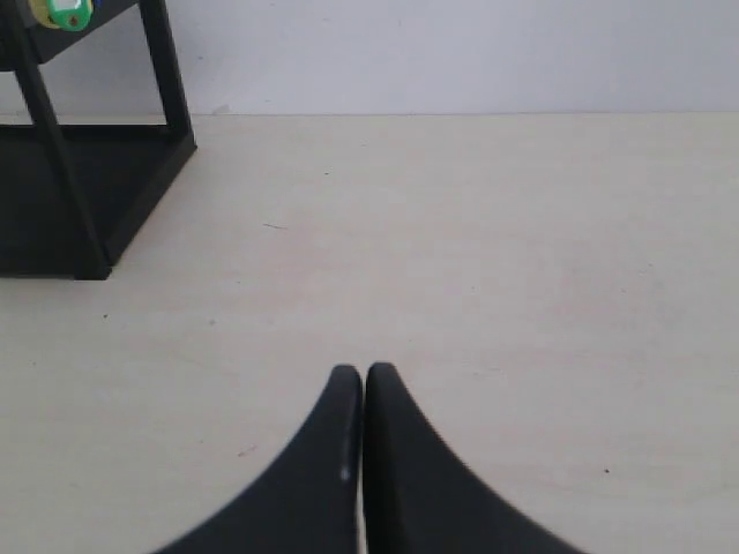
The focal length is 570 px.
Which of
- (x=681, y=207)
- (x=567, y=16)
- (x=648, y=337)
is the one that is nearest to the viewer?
(x=648, y=337)

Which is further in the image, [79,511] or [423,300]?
[423,300]

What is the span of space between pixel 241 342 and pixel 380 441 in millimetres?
302

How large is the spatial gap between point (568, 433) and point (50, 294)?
36.8 cm

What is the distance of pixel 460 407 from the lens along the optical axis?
32.7 cm

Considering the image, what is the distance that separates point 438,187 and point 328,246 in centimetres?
13.3

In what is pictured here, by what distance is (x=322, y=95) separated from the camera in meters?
0.67

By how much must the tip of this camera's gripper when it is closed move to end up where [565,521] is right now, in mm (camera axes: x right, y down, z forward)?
(94, 95, 153)

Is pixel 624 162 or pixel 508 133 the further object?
pixel 508 133

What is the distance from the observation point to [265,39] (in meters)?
0.63

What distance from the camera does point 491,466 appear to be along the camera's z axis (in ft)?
0.97

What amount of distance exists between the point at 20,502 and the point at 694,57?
2.270 ft

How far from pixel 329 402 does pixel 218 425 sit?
25.1cm

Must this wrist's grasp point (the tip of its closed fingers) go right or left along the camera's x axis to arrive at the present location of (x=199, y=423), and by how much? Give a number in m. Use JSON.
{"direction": "left", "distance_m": 0.095}

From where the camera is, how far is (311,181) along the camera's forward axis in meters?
0.55

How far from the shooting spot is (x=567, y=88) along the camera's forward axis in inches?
25.01

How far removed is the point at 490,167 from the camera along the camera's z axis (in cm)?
55.8

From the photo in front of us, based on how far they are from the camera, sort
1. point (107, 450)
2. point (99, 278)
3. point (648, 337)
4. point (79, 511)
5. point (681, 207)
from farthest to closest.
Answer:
1. point (681, 207)
2. point (99, 278)
3. point (648, 337)
4. point (107, 450)
5. point (79, 511)

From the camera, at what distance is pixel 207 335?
1.257 ft

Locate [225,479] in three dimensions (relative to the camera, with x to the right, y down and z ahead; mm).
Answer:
(-74, 117, 297)

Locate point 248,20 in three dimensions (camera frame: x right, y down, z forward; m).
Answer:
(-0.129, -0.253, 0.621)

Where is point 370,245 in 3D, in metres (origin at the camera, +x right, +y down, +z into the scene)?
(0.002, -0.006, 0.459)

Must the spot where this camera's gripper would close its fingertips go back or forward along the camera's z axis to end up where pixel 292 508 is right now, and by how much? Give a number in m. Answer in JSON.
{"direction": "back", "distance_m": 0.053}

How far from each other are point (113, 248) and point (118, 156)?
0.17 metres

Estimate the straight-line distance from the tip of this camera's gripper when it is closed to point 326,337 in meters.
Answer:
0.26

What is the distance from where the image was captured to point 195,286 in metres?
0.42
